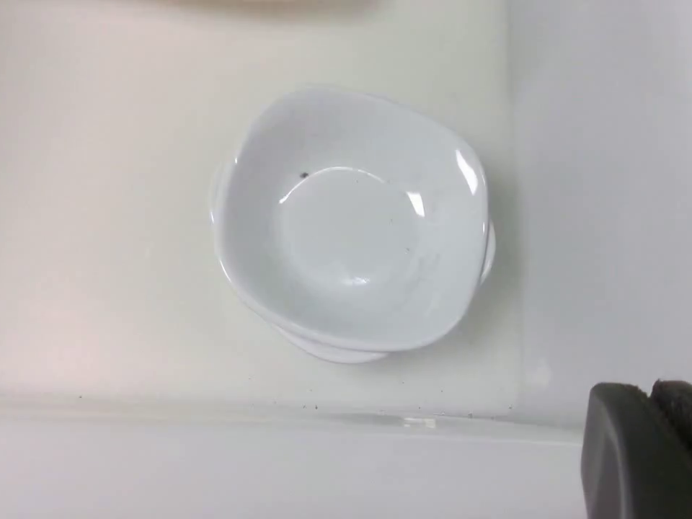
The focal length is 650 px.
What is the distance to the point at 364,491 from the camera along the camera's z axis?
165 millimetres

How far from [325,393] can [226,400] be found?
4.6cm

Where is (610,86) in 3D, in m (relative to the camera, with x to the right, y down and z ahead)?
(0.122, -0.080, 0.295)

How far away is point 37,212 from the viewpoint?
311 mm

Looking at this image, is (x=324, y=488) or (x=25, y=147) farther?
(x=25, y=147)

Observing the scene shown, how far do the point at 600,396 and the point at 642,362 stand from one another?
0.167 m

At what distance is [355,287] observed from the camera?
12.41 inches

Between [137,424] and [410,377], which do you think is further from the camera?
[410,377]

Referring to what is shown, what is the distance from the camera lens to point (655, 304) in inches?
9.85

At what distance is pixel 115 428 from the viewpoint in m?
0.160

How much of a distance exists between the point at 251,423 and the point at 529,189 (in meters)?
0.247

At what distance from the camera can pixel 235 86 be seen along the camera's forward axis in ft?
1.157

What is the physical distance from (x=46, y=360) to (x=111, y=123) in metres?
0.118

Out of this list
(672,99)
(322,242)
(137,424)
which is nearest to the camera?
(137,424)

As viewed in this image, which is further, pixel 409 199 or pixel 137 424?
pixel 409 199

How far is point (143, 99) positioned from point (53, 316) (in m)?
0.117

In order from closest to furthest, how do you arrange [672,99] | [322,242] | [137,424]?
[137,424]
[672,99]
[322,242]

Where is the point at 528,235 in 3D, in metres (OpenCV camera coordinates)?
(0.102, -0.014, 0.358)

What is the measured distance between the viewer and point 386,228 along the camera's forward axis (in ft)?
1.079

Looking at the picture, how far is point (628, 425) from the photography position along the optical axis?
0.097 metres

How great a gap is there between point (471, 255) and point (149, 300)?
153 mm

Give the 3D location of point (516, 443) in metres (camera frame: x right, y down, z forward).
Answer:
(0.047, 0.051, 0.178)

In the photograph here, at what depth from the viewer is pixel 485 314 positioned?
0.341 metres
